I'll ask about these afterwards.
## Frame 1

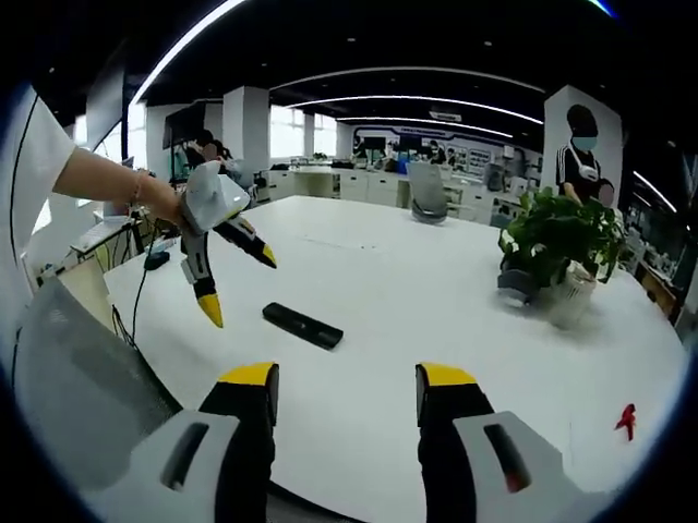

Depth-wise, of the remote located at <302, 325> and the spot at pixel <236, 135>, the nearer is the remote located at <302, 325>.
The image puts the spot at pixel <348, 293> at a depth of 47 centimetres.
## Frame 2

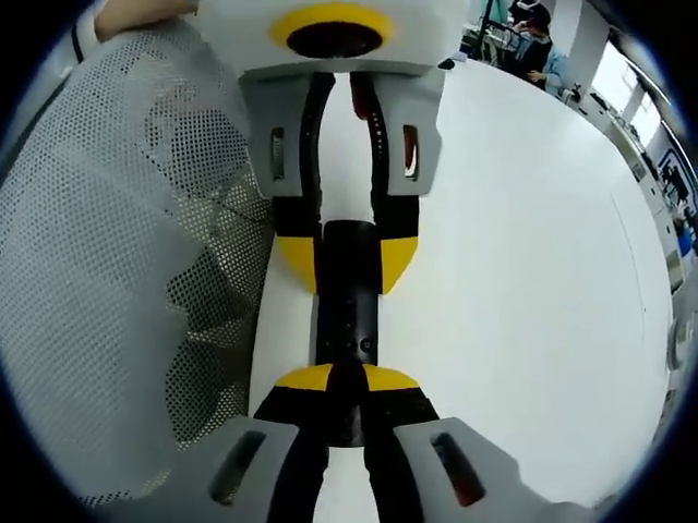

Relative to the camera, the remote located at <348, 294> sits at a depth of 14 centimetres.
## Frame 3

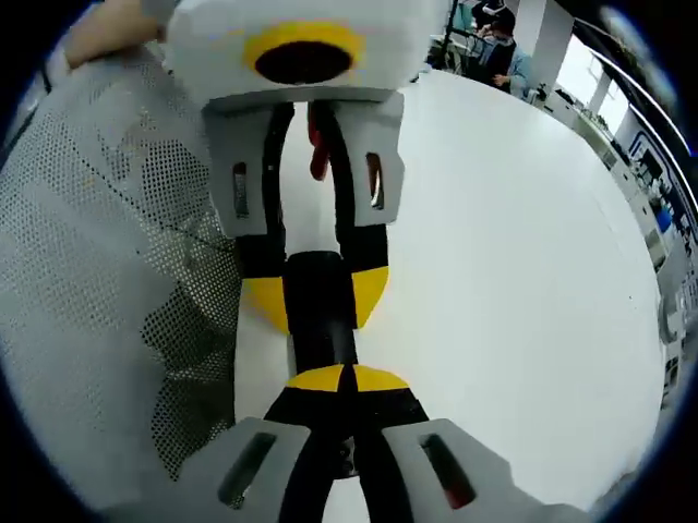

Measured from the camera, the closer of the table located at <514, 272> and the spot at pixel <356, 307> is the spot at pixel <356, 307>.
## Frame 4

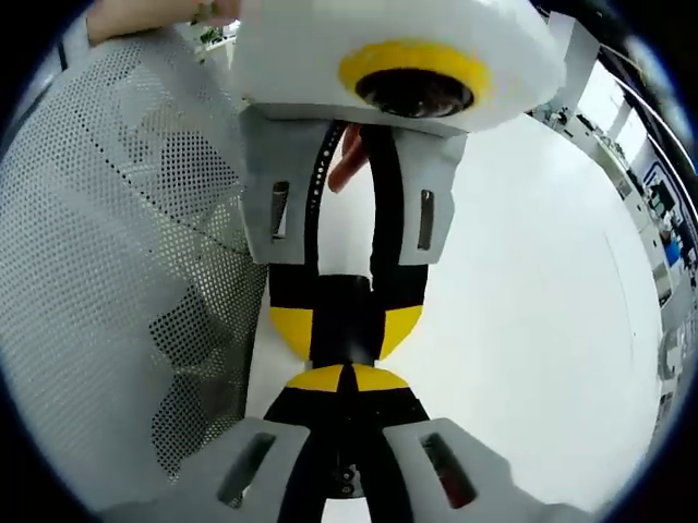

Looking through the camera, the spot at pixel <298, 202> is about 9 centimetres away.
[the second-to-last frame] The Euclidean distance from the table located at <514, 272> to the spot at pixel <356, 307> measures 16 centimetres.
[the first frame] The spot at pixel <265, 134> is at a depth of 371 centimetres.
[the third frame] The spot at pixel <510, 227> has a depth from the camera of 20 centimetres.
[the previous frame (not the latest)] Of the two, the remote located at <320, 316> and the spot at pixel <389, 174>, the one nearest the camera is the spot at pixel <389, 174>.
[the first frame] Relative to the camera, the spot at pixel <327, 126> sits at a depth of 506 centimetres.
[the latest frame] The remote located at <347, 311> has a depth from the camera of 14 centimetres.
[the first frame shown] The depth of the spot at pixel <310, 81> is 337 centimetres.
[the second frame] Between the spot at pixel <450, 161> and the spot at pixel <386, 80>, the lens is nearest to the spot at pixel <386, 80>.
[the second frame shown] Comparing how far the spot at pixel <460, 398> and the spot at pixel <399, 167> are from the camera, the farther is the spot at pixel <460, 398>.
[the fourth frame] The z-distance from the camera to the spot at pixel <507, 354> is 14 centimetres.
